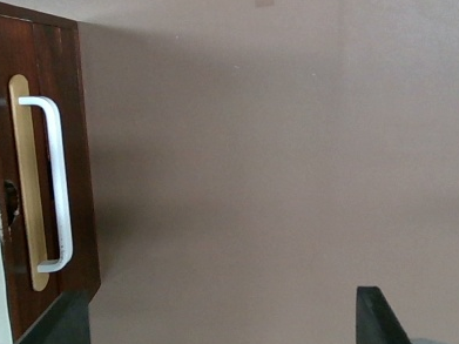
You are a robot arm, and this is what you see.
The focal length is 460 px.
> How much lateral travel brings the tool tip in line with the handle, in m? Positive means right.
-0.176
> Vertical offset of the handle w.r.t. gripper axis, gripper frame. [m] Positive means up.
+0.031
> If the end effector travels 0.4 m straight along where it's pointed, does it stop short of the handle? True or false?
false
